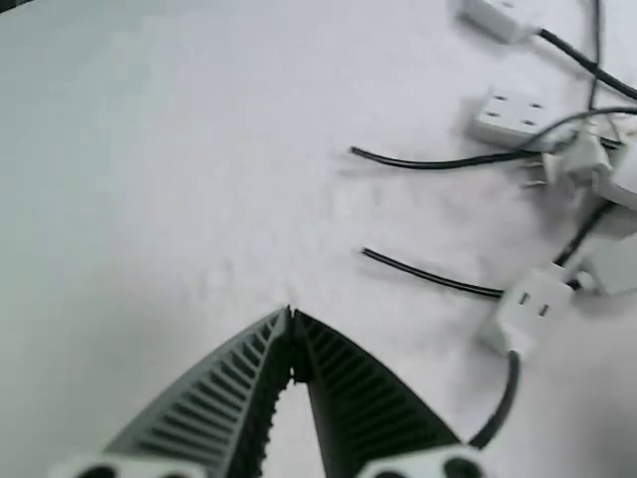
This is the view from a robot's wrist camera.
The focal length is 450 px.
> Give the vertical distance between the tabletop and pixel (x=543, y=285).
1.6 centimeters
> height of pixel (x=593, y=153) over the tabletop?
1.7 centimeters
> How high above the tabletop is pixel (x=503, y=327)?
1.6 centimeters
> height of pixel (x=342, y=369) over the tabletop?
17.8 centimeters
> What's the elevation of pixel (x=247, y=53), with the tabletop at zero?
0.0 centimeters
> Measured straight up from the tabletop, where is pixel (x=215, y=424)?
19.9 centimeters
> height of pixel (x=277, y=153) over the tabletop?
0.0 centimeters
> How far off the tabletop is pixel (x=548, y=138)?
2.3 centimeters
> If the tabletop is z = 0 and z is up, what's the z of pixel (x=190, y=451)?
20.6 centimeters
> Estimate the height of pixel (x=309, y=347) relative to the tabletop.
17.2 centimeters
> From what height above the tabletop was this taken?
28.5 centimeters
